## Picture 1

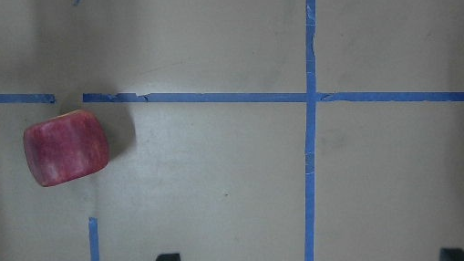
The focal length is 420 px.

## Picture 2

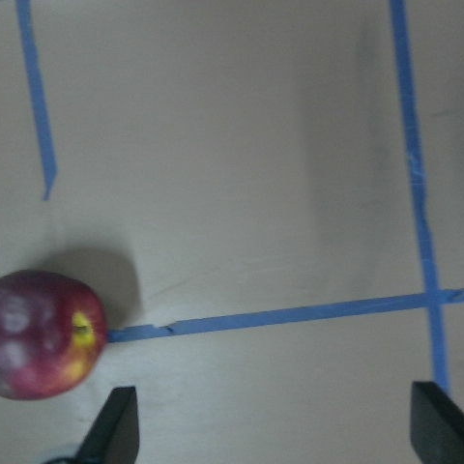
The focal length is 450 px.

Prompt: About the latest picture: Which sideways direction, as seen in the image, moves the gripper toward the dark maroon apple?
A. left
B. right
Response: A

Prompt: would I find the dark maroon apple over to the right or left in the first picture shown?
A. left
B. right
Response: A

